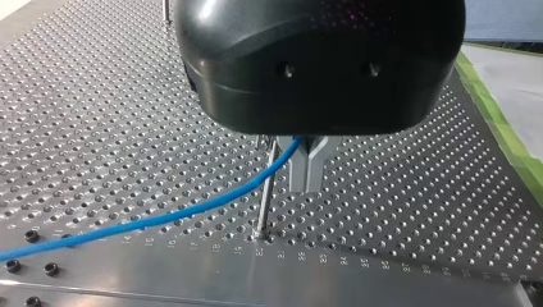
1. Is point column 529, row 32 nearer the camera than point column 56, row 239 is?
no
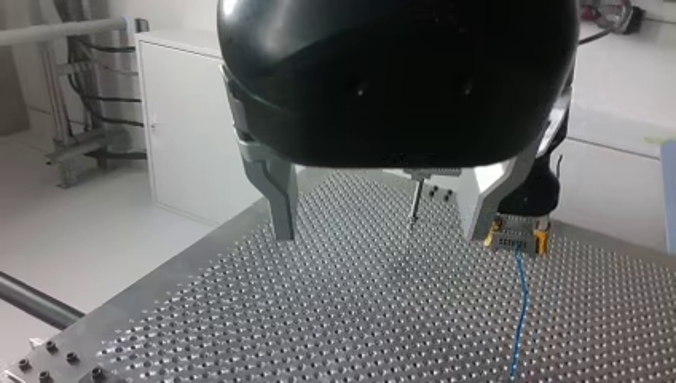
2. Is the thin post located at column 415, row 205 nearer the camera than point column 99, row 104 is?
yes
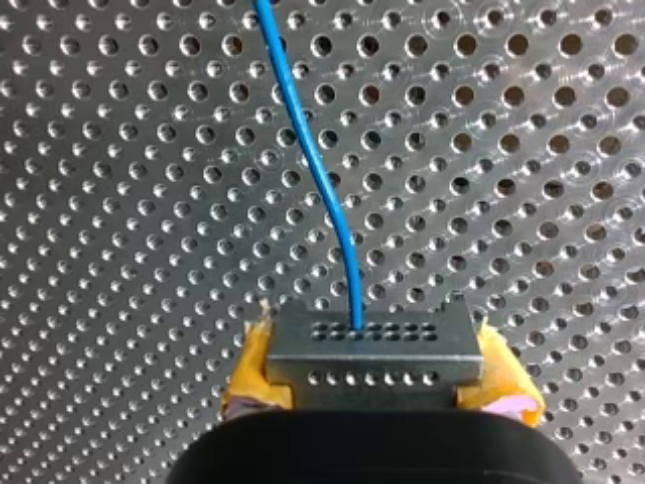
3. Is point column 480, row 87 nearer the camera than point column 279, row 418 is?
no
